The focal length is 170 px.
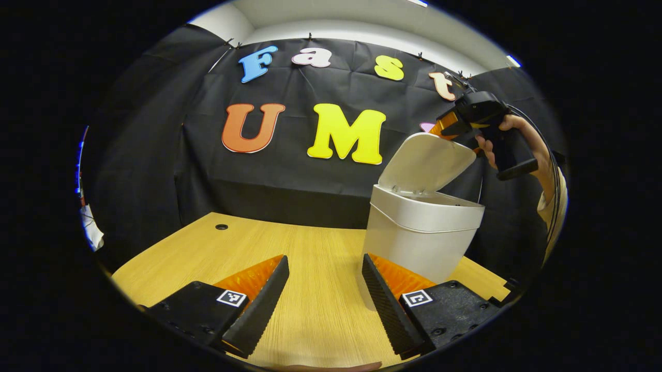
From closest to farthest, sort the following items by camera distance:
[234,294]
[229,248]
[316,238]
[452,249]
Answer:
[234,294] → [452,249] → [229,248] → [316,238]

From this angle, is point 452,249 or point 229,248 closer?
point 452,249

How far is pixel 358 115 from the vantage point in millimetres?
709

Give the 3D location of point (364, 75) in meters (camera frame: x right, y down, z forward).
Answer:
(0.202, -0.708, 0.683)

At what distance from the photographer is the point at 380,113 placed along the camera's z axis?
0.712 meters

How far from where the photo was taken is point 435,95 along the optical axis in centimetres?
69.9

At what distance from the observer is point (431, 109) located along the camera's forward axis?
71.4cm

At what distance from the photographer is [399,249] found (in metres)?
0.217

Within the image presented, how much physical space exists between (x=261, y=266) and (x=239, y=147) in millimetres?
725

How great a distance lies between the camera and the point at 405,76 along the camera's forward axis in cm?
68.6

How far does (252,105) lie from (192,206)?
664 millimetres

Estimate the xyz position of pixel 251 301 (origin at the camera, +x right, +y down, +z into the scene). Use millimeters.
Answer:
(-46, 76, 69)

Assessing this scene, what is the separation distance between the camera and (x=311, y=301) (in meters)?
0.285

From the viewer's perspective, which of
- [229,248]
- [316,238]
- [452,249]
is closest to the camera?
[452,249]

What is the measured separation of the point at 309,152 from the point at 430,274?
67.7cm

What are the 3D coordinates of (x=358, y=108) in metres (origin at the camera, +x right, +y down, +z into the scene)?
(0.147, -0.446, 0.705)

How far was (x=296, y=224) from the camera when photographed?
753 mm

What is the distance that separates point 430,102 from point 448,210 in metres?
0.913

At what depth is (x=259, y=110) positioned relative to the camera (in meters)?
0.670

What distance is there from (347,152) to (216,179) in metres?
0.637

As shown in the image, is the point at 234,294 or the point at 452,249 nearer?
the point at 234,294

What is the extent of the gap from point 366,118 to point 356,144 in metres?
0.162

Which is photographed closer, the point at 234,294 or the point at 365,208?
the point at 234,294
